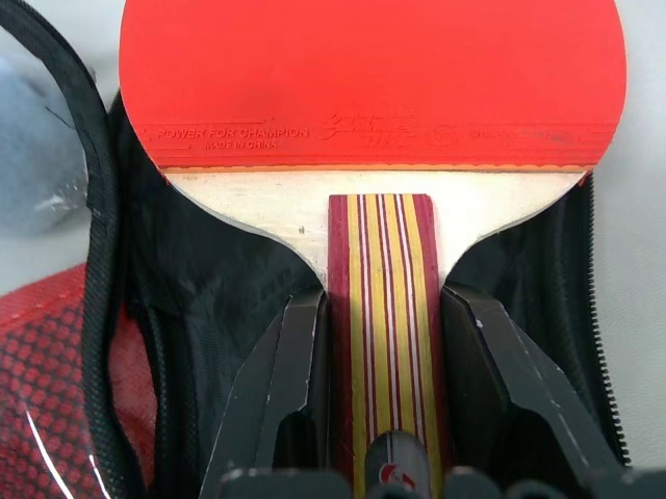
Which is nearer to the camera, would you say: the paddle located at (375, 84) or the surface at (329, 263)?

surface at (329, 263)

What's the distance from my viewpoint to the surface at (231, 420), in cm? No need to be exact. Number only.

6

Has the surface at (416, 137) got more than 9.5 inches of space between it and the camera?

nope

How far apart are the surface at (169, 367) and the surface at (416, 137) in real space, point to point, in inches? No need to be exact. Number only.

4

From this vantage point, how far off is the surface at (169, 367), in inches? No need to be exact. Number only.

5

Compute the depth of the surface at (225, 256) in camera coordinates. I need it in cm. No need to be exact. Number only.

13

